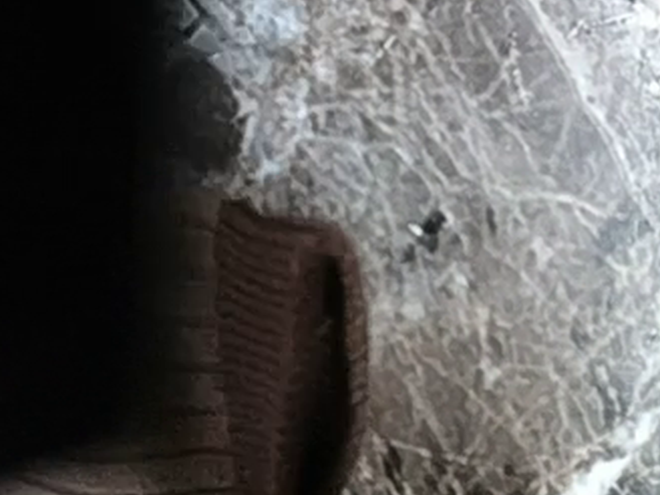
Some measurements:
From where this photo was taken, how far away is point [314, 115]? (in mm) 92
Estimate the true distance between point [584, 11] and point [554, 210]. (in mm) 27
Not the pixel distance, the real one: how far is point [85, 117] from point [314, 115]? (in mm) 36
